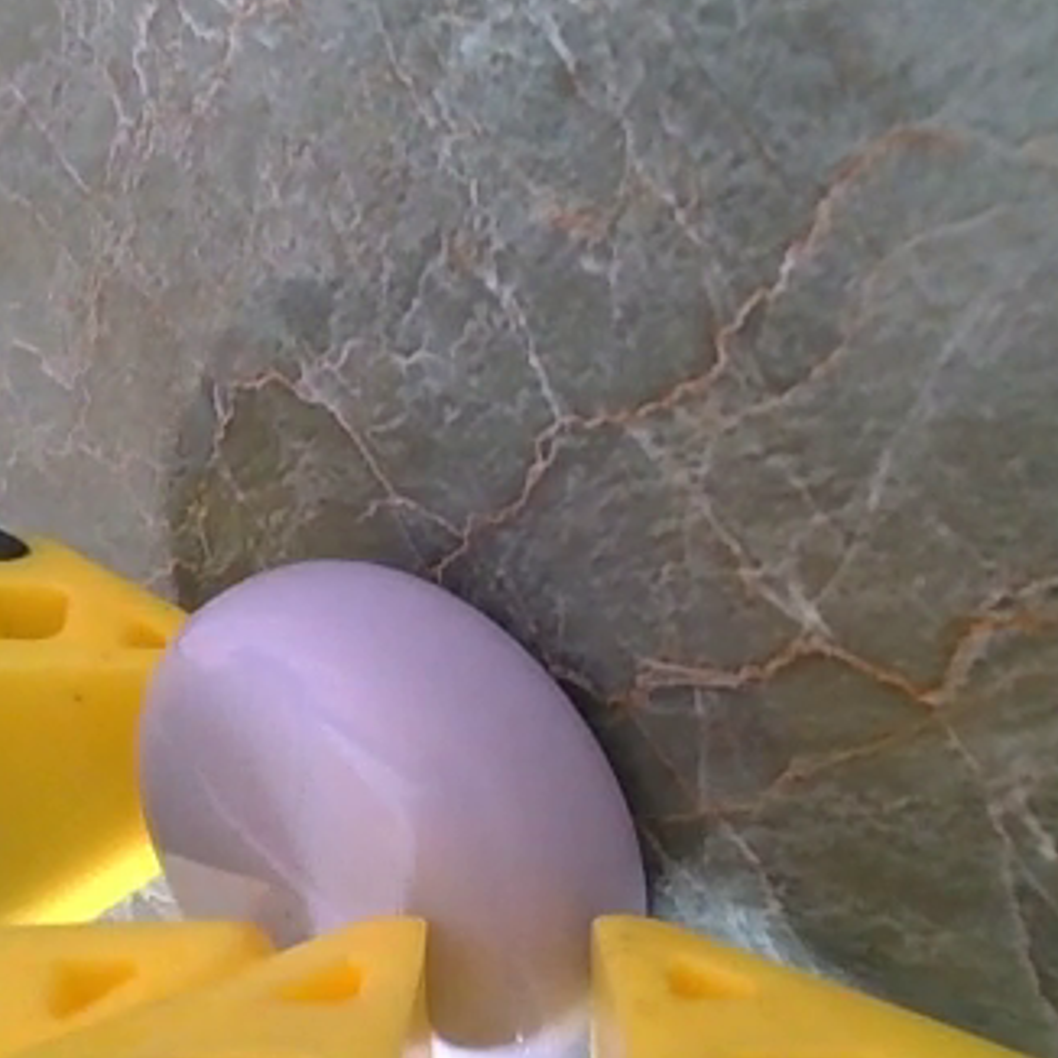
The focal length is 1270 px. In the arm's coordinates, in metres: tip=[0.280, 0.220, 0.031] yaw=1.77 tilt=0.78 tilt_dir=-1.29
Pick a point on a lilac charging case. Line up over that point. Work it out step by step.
Lilac charging case: at (391, 783)
Where the gripper would land: (521, 972)
Error right in the picture ≈ -0.010 m
Error up in the picture ≈ 0.014 m
Picture right, in the arm's axes = (cos(yaw), sin(yaw)) = (cos(1.77), sin(1.77)) = (-0.198, 0.980)
Picture up, in the arm's axes = (-sin(yaw), cos(yaw)) = (-0.980, -0.198)
Move = error right × picture right + error up × picture up = -0.010 × (-0.198, 0.980) + 0.014 × (-0.980, -0.198) = (-0.012, -0.013) m
Goal = tip + move = (0.280, 0.220) + (-0.012, -0.013) = (0.268, 0.207) m
Length of the move = √((-0.012)² + (-0.013)²) = 0.018 m
Lined up already (within 0.02 m)? 0.018 < 0.02, so yes
